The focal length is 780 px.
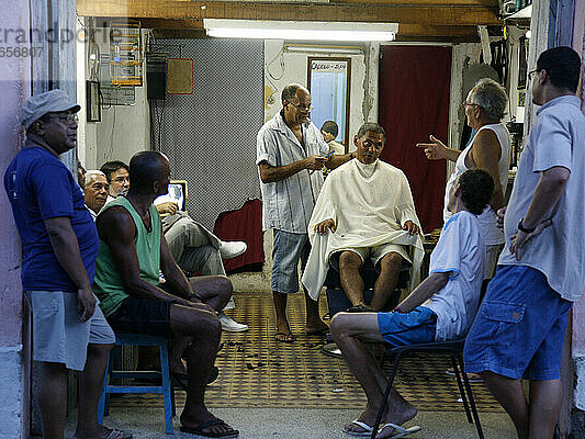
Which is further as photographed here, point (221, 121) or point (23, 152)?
point (221, 121)

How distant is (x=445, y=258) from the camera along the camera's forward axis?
3.44 metres

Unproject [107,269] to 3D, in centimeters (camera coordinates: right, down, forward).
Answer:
(-84, 23, 356)

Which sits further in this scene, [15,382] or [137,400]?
[137,400]

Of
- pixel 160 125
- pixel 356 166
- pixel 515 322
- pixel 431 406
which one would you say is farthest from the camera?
pixel 160 125

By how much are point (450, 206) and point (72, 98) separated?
6.10ft

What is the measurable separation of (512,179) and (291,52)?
2911 millimetres

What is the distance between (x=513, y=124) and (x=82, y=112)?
310 cm

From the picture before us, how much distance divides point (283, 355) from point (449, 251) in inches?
78.6

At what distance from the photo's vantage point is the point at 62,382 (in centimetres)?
305

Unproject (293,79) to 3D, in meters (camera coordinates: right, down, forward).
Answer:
(0.01, -1.33, 7.46)

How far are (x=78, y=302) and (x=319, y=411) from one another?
1492 millimetres

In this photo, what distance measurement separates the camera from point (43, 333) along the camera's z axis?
2.98 metres

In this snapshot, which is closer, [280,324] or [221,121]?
[280,324]

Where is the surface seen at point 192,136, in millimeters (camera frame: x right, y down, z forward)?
(-939, -779, 7374)

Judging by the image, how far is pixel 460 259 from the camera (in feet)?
11.3

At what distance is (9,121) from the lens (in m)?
3.24

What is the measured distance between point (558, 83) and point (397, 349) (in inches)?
49.1

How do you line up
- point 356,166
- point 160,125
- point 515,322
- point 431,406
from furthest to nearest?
1. point 160,125
2. point 356,166
3. point 431,406
4. point 515,322

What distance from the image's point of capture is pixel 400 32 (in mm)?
6915

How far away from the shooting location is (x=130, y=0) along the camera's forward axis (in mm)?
5827

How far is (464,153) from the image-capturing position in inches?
171

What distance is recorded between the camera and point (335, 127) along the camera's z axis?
24.6ft
